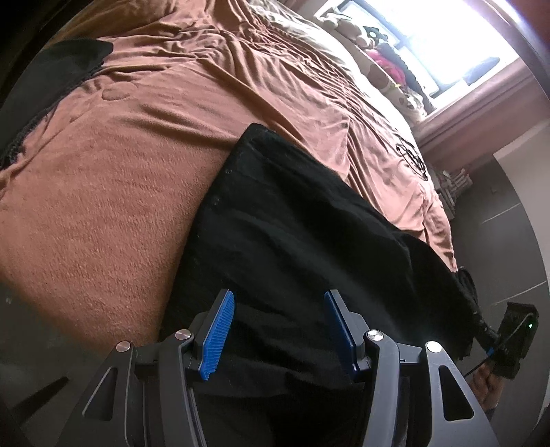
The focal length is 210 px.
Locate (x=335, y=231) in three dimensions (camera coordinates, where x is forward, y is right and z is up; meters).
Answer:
(0.231, 0.066, 0.006)

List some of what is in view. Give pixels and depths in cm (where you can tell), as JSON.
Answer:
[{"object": "black fabric pants", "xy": [292, 224], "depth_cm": 21.1}, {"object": "bright window sill", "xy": [450, 106]}, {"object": "dark fringed cloth", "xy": [48, 89]}]

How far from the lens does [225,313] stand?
99 mm

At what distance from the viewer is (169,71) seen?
0.768 ft

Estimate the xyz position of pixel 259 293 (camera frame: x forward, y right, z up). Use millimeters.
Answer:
(159, -13, -43)

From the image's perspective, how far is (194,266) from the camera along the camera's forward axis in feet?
0.464

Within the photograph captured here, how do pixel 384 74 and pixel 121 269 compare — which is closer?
pixel 121 269

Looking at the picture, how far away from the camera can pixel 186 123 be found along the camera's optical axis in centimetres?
20.8

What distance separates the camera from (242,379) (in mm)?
121

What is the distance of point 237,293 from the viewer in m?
0.151

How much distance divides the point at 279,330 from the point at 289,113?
0.365 metres

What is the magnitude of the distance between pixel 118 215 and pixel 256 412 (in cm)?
18.7

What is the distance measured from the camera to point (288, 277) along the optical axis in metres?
0.179

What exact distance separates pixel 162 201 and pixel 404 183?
2.082ft

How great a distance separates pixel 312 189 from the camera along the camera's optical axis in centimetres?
23.5

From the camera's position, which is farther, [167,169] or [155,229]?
[167,169]

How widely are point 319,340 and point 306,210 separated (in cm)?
13.2

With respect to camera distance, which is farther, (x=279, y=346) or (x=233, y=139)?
(x=233, y=139)
